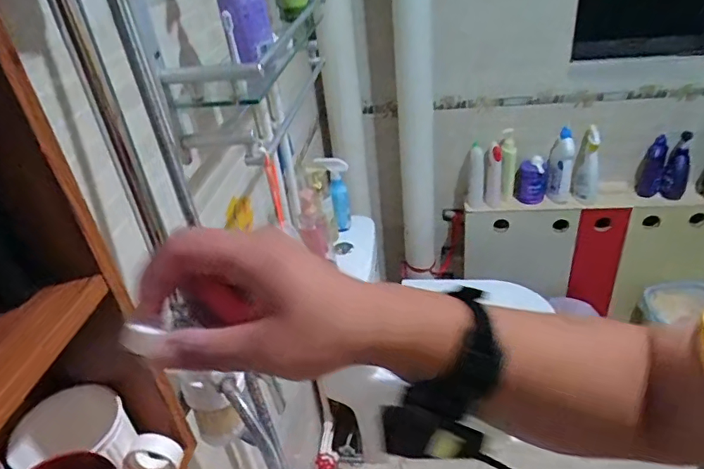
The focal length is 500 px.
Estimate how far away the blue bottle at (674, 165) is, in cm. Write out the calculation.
Edge pixels: (687, 130), (670, 200)
Physical size ≈ 22.0 cm
Size in pixels = √((687 − 670)² + (200 − 130)²) = 72 px
Distance from the camera = focal length × physical size / size in pixels = 500 × 22.0 / 72 = 152.8 cm
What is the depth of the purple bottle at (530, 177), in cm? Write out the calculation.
Edge pixels: (534, 155), (530, 205)
Physical size ≈ 16.8 cm
Size in pixels = √((534 − 530)² + (205 − 155)²) = 50 px
Distance from the camera = focal length × physical size / size in pixels = 500 × 16.8 / 50 = 168.0 cm
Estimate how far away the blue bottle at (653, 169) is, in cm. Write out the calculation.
Edge pixels: (659, 134), (645, 197)
Physical size ≈ 20.4 cm
Size in pixels = √((659 − 645)² + (197 − 134)²) = 65 px
Distance from the camera = focal length × physical size / size in pixels = 500 × 20.4 / 65 = 156.9 cm
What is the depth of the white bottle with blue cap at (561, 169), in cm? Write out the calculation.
Edge pixels: (566, 126), (554, 202)
Physical size ≈ 25.2 cm
Size in pixels = √((566 − 554)² + (202 − 126)²) = 77 px
Distance from the camera = focal length × physical size / size in pixels = 500 × 25.2 / 77 = 163.6 cm
